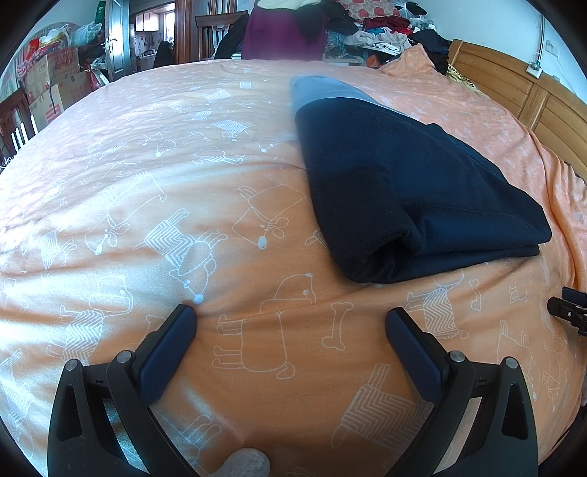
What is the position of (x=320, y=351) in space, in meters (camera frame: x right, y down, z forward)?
(0.012, 0.046, 0.090)

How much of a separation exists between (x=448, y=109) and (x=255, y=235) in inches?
28.94

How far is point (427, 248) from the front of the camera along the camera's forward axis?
11.0 centimetres

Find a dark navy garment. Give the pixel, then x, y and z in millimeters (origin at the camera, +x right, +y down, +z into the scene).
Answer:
[410, 191], at (75, -33, 125)

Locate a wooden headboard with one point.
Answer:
[514,95]

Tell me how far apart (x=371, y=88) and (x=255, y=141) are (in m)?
0.449

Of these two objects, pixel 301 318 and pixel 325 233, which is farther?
pixel 325 233

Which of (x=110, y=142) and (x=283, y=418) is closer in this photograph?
(x=283, y=418)

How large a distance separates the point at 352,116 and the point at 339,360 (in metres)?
0.190

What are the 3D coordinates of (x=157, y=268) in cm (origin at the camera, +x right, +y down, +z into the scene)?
(-6.9, 1.2, 10.0)

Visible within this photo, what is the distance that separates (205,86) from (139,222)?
1.212 ft

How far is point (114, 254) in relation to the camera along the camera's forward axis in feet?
0.327

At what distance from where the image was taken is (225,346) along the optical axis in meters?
0.087

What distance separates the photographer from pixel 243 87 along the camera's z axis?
0.323 m

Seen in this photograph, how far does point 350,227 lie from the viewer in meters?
0.110

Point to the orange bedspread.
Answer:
[183,183]

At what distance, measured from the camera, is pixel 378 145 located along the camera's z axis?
0.482 ft

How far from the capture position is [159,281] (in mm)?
97

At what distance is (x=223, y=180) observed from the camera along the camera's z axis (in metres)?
0.148

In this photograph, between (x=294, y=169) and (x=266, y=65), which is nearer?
(x=294, y=169)
